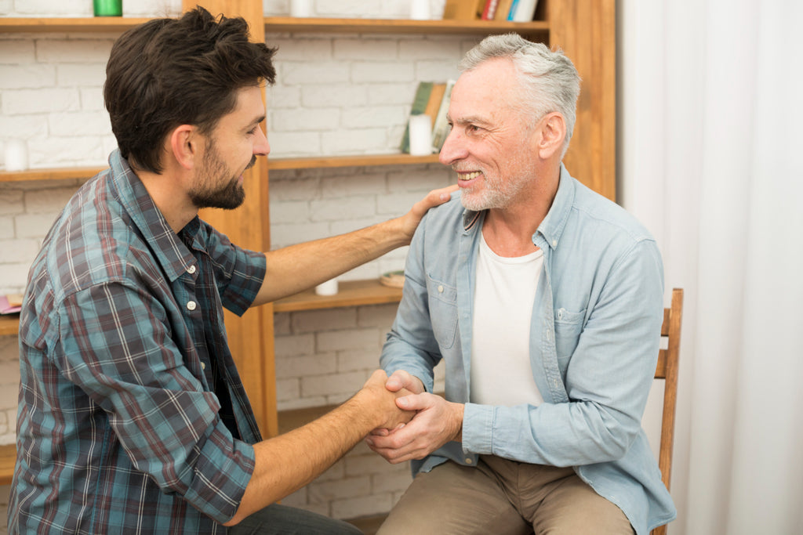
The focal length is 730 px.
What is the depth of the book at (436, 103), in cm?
290.4
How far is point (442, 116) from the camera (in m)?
2.89
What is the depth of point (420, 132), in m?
2.85
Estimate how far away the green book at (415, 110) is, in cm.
294.3
